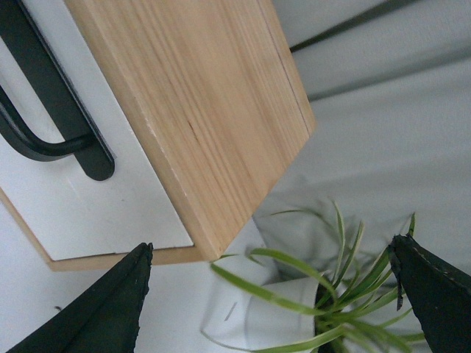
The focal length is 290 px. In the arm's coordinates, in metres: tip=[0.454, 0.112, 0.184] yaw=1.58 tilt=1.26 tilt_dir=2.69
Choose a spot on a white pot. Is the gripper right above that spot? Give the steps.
White pot: at (250, 317)
Going straight down, the gripper lands at: (157, 263)
Offset right in the image ≈ 0.364 m
Offset up in the image ≈ 0.003 m
Image right, in the arm's axes = (cos(yaw), sin(yaw)) = (cos(1.58), sin(1.58)) = (-0.009, 1.000)
Image up, in the arm's axes = (-sin(yaw), cos(yaw)) = (-1.000, -0.009)
Move = offset right · image right + offset up · image up = 0.364 · (-0.009, 1.000) + 0.003 · (-1.000, -0.009) = (-0.006, 0.364) m
New position = tip + move = (0.454, 0.112) + (-0.006, 0.364) = (0.448, 0.476) m
Distance to move = √((-0.006)² + 0.364²) = 0.364 m
Lined up (within 0.02 m)? 0.364 ≥ 0.02, so no
